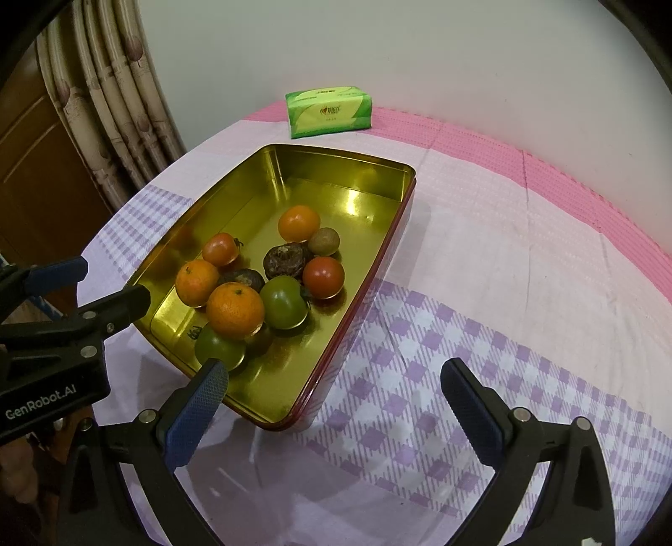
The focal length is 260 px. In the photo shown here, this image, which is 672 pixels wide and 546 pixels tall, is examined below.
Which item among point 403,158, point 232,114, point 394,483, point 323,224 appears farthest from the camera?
point 232,114

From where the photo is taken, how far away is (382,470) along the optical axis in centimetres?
12.8

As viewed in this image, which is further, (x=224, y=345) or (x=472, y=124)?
(x=472, y=124)

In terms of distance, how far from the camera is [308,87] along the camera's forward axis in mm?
465

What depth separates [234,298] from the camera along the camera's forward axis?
5.59 inches

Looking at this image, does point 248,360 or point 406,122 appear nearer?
point 248,360

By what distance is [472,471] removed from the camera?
0.119 meters

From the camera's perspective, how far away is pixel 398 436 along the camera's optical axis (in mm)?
140

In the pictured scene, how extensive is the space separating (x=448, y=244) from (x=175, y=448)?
241 mm

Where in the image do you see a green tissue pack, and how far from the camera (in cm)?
(330,111), 33.0 cm

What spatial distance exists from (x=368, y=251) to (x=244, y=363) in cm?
13.5

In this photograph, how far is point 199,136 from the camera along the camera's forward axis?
795 mm

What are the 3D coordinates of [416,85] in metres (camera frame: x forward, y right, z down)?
(0.355, 0.151, -0.370)

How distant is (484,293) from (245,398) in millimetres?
201

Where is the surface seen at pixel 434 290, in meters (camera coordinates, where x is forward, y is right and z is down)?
(0.195, 0.079, 0.004)

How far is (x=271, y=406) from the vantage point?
15.5 cm

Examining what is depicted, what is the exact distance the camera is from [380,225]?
235 millimetres

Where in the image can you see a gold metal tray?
[370, 269]

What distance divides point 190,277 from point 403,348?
0.549 feet
